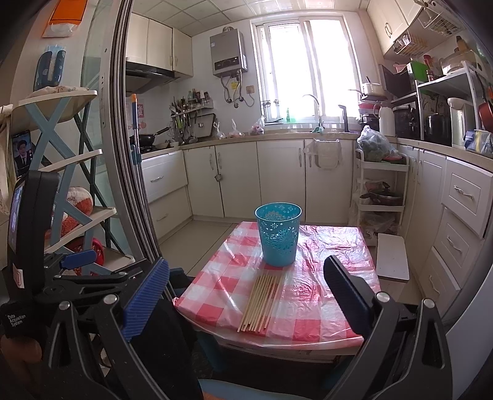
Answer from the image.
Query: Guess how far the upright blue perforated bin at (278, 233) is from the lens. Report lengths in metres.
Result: Estimated at 0.476 metres.
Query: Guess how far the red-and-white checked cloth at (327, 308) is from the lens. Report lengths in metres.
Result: Estimated at 0.352 metres.
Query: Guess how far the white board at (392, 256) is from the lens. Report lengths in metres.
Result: Estimated at 0.665 metres.
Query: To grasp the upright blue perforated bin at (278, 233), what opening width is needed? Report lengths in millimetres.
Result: Around 108 millimetres across.
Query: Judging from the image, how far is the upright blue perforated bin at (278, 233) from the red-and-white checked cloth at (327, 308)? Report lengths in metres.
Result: 0.225 metres or so.
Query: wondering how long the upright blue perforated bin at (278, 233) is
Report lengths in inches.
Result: About 7.6 inches.
